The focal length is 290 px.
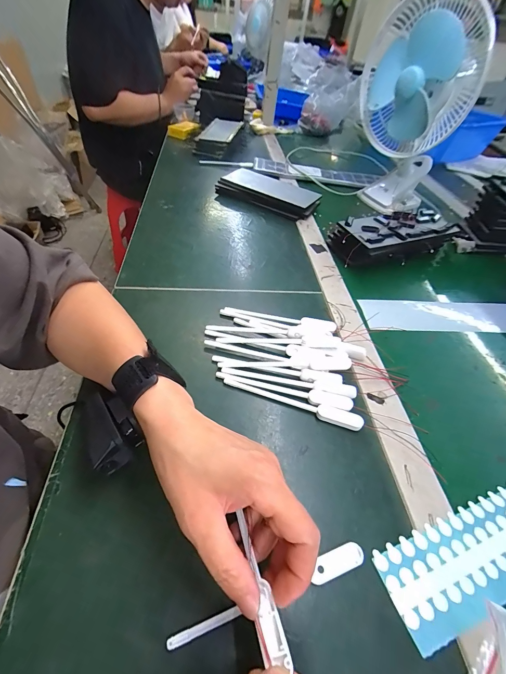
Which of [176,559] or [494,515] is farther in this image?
[494,515]

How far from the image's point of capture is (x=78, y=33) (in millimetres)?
907

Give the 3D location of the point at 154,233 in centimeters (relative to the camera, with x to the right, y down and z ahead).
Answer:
(-17.2, -17.8, 49.6)

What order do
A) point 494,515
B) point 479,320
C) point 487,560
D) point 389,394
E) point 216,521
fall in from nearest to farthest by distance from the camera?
point 216,521 → point 487,560 → point 494,515 → point 389,394 → point 479,320

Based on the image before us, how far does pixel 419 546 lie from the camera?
0.777ft

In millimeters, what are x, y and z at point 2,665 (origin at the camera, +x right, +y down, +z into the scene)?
(-151, 198, 166)

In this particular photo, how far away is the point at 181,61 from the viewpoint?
120.5cm

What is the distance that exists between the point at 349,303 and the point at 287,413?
0.672 feet

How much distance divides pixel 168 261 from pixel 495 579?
492mm

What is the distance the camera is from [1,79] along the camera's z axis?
1.36 m

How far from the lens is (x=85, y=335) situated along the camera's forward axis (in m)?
0.26

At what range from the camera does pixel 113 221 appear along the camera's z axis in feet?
4.38

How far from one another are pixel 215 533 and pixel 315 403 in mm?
167

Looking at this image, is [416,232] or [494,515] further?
[416,232]

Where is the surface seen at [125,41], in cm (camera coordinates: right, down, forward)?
(-40.7, -93.1, 90.7)

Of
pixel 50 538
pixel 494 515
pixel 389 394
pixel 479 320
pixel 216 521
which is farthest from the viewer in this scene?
pixel 479 320

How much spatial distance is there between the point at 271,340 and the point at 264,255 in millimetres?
196

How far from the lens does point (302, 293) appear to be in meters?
0.43

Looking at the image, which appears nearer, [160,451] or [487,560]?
[160,451]

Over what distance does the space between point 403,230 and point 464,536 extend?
41.6 centimetres

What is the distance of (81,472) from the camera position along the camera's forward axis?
0.24m

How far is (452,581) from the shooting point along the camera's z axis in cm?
22.4

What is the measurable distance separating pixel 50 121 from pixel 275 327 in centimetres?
220.7
